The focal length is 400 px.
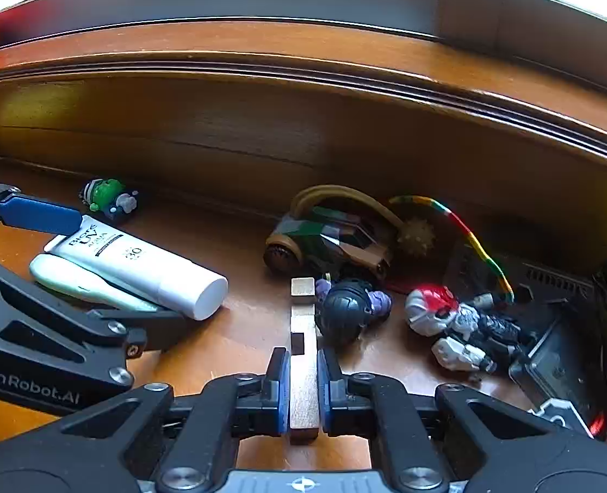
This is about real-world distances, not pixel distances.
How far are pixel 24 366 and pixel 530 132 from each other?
0.20 metres

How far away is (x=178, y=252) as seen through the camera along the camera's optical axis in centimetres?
22.1

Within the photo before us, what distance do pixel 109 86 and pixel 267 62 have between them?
0.11 metres

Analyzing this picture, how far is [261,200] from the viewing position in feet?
0.77

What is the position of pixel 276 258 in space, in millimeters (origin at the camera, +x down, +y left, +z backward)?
(6, 14, -203)

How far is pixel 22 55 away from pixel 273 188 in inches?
11.43

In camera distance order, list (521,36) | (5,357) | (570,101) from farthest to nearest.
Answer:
(521,36), (570,101), (5,357)

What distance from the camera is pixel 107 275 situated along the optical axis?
0.621ft

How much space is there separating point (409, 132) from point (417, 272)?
2.62 inches

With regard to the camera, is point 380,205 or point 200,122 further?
point 200,122

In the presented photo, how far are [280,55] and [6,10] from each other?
477 mm

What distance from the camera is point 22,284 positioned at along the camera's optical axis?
0.12 metres

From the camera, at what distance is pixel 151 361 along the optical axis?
0.17 meters

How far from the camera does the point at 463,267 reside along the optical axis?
0.18m

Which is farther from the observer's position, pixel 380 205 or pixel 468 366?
pixel 380 205

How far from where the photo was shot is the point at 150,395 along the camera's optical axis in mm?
83

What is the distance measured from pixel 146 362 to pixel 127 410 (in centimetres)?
9.9

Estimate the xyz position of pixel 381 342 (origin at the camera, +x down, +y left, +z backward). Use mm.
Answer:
(43, -35, -178)

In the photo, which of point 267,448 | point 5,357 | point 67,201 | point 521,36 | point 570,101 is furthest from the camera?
point 67,201

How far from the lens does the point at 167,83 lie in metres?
0.21

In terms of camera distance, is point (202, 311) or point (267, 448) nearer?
point (267, 448)

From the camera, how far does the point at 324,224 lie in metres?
0.19

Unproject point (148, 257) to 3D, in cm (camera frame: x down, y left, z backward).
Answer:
(0.5, 7.6, -19.0)
